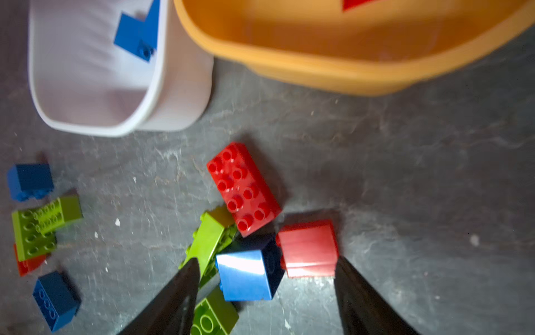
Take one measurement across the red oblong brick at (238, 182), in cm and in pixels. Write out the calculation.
Actual span ≈ 6.2 cm
Opposite edges: (221, 151), (263, 225)
Span in pixels = √((263 − 221)² + (225 − 151)²) = 85 px
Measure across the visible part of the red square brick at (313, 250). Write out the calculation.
Actual span ≈ 3.9 cm
Opposite edges: (282, 254), (337, 247)
Span in pixels = √((337 − 282)² + (254 − 247)²) = 55 px
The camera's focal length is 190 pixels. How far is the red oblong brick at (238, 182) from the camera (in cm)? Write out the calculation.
Distance from the camera = focal length × actual span / span in pixels = 190 × 6.2 / 85 = 13.9 cm
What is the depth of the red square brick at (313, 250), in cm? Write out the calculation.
Distance from the camera = focal length × actual span / span in pixels = 190 × 3.9 / 55 = 13.5 cm
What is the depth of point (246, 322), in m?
0.166
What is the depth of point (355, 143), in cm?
13.3
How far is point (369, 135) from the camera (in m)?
0.130
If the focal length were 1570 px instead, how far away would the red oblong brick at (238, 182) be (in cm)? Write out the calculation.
Distance from the camera = focal length × actual span / span in pixels = 1570 × 6.2 / 85 = 114.5 cm
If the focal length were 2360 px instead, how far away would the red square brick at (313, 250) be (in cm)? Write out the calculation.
Distance from the camera = focal length × actual span / span in pixels = 2360 × 3.9 / 55 = 167.3 cm
